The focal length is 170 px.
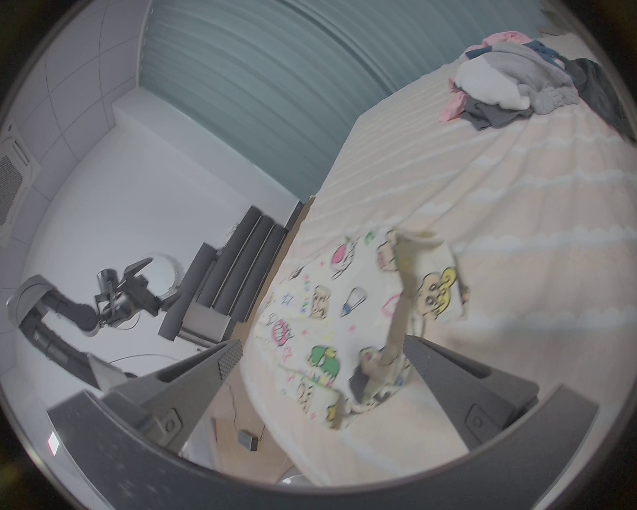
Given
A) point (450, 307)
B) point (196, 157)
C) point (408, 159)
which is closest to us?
point (450, 307)

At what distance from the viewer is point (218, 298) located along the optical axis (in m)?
1.53

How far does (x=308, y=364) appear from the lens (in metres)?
0.20

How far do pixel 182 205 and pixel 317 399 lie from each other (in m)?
2.10

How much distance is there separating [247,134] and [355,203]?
1847 millimetres

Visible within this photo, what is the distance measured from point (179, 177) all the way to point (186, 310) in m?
1.39

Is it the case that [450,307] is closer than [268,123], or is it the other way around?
[450,307]

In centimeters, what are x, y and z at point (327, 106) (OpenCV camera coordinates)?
(8.4, -121.6, 113.8)

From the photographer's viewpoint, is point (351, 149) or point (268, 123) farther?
point (268, 123)

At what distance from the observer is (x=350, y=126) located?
1244 millimetres

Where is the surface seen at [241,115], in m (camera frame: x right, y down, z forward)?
(-0.766, -1.395, 1.341)

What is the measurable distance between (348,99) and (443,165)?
4.353 ft

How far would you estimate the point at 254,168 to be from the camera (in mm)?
1889

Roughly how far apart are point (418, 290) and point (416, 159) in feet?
0.94

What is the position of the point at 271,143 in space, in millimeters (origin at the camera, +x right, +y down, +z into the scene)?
(-485, -1179, 1591)

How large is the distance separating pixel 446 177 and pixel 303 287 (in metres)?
0.28

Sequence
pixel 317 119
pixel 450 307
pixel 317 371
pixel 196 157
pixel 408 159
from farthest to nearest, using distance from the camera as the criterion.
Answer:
pixel 196 157 > pixel 317 119 > pixel 408 159 > pixel 317 371 > pixel 450 307

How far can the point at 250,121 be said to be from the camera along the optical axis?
138.8 cm

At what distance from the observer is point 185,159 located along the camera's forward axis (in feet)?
4.69

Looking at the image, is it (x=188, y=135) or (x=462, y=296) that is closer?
(x=462, y=296)

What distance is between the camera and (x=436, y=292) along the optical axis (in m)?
0.14

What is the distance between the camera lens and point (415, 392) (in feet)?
0.38

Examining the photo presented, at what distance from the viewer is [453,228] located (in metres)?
0.17
